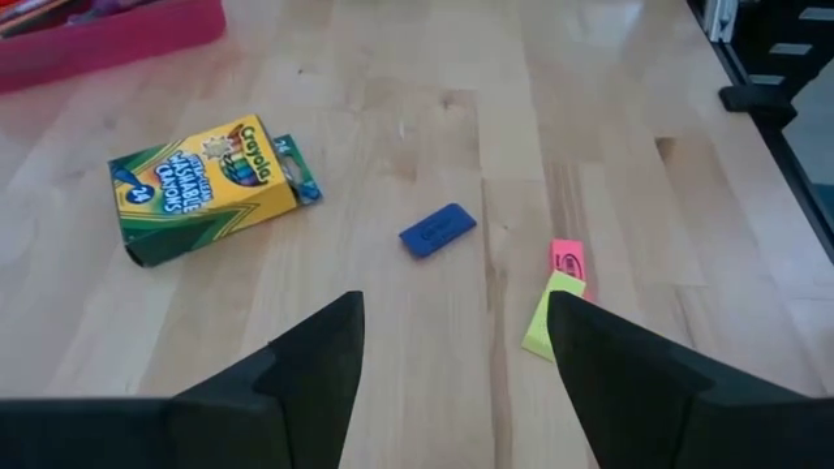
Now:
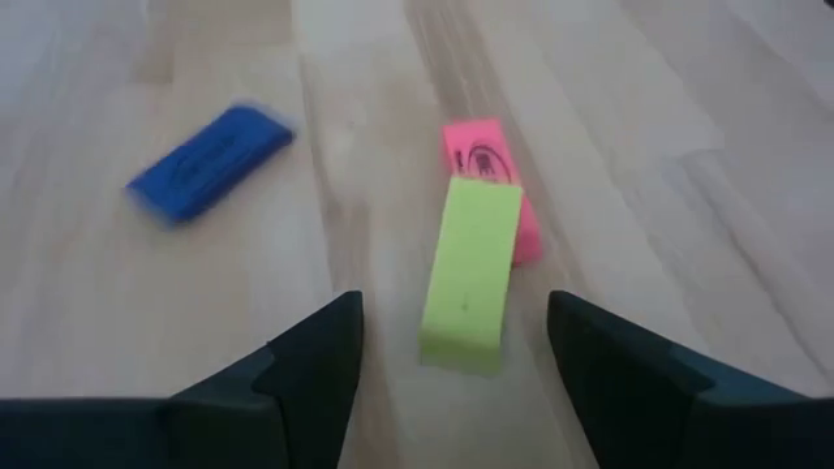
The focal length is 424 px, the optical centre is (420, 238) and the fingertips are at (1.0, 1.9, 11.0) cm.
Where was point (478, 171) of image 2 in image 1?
[566, 267]
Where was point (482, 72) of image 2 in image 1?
[579, 211]
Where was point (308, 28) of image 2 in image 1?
[488, 162]
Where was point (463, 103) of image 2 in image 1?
[565, 229]
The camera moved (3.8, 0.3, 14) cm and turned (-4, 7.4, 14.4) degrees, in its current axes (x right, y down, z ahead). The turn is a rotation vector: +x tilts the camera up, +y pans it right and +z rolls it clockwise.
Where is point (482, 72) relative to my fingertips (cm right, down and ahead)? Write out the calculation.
In image 1: (579, 211)
Lens distortion: small
Without the rotation = (579, 211) rotated by (4, -7.4, -14.4) degrees = (506, 152)
Parallax in y = 152 - 72 = 80 px
Pixels from centre = 152 - 238 = -86 px
Depth = (focal length * move down - pixels from centre * move ahead) / parallax = (424 * 0.3 - (-86) * 14) / 80 = (127.2 - (-1204)) / 80 = 1331.2 / 80 = 16.6 cm
Right of the camera = (x - centre x) * depth / focal length = (482 - 420) * 16.6 / 424 = 2.4 cm
Down from the camera = (y - centre y) * depth / focal length = (72 - 238) * 16.6 / 424 = -6.5 cm
Offset = (right, down, depth) - fingertips = (2.4, -6.5, 16.6) - (1.0, 1.9, 11.0) = (1.4, -8.4, 5.6) cm
Would the fingertips close on that exact spot? no
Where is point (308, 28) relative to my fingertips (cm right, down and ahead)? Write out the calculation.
In image 1: (488, 162)
Lens distortion: small
Without the rotation = (488, 162) rotated by (4, -7.4, -14.4) degrees = (409, 124)
Parallax in x = 409 - 308 = 101 px
Pixels from centre = 409 - 420 = -11 px
Depth = (focal length * move right - pixels from centre * move ahead) / parallax = (424 * 3.8 - (-11) * 14) / 101 = (1611.2 - (-154)) / 101 = 1765.2 / 101 = 17.5 cm
Right of the camera = (x - centre x) * depth / focal length = (308 - 420) * 17.5 / 424 = -4.6 cm
Down from the camera = (y - centre y) * depth / focal length = (28 - 238) * 17.5 / 424 = -8.7 cm
Offset = (right, down, depth) - fingertips = (-4.6, -8.7, 17.5) - (1.0, 1.9, 11.0) = (-5.6, -10.6, 6.5) cm
Would the fingertips close on that exact spot? no
